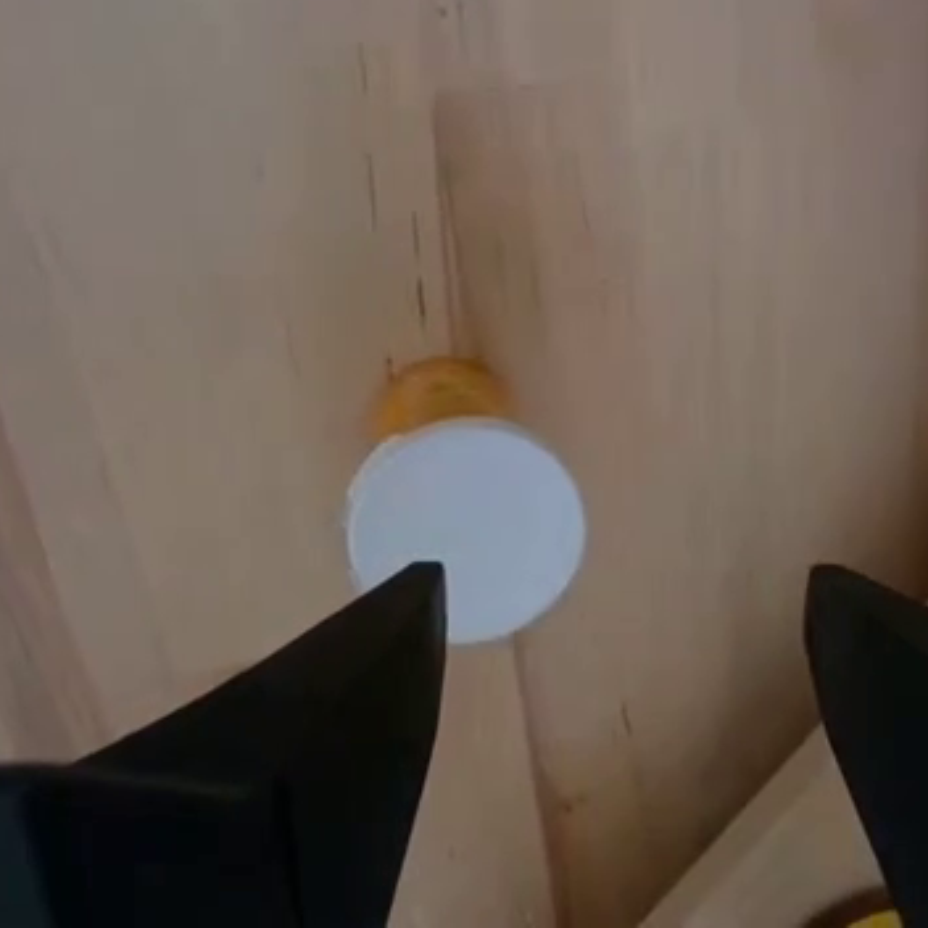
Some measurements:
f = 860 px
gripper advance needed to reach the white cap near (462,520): 48 mm
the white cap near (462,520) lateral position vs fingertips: 29 mm left
